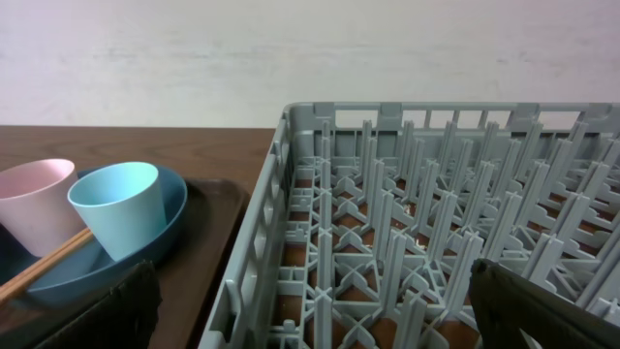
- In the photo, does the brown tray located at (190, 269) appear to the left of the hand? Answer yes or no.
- Yes.
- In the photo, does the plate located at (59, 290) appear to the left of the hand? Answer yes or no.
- Yes.
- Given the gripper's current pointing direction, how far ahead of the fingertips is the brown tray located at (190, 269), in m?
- Something like 0.177 m.
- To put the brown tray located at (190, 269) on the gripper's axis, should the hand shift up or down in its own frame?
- The gripper should go down.
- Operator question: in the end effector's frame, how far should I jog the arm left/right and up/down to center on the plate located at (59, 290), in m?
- Go 0.194 m left and 0.113 m down.
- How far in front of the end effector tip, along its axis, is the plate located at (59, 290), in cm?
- 11.0 cm or so.
